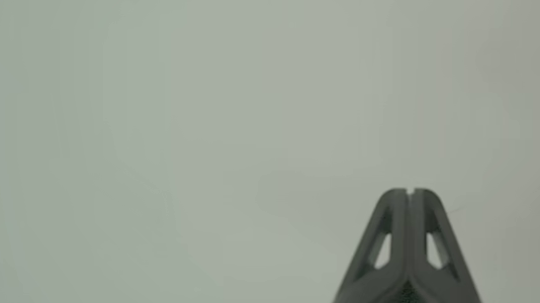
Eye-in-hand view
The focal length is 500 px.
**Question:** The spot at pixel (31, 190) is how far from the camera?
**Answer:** ~0.741 meters.

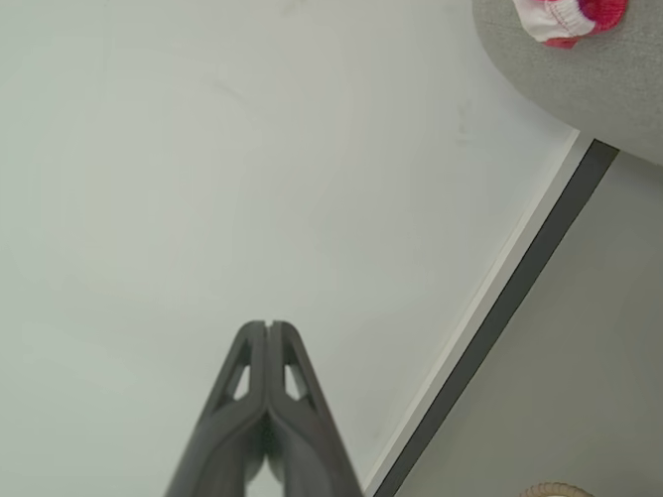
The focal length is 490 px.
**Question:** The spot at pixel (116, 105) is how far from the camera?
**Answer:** ~0.508 meters.

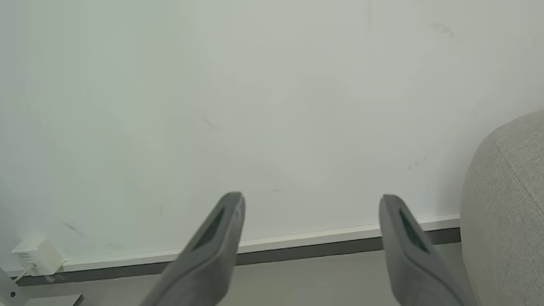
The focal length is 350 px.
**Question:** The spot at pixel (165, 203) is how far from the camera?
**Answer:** ~0.787 meters.

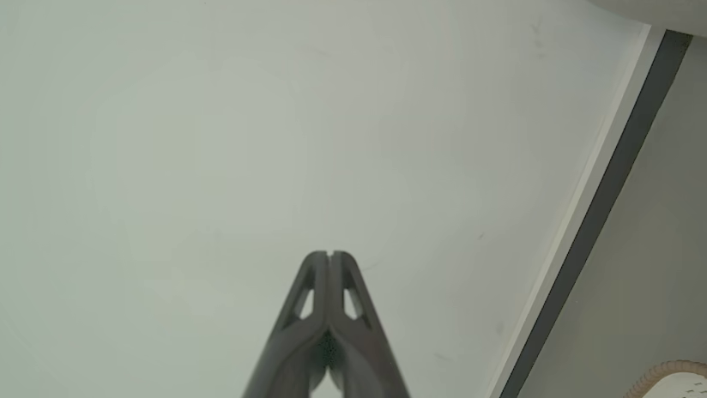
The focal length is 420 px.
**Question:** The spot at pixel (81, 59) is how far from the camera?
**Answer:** ~0.498 meters.

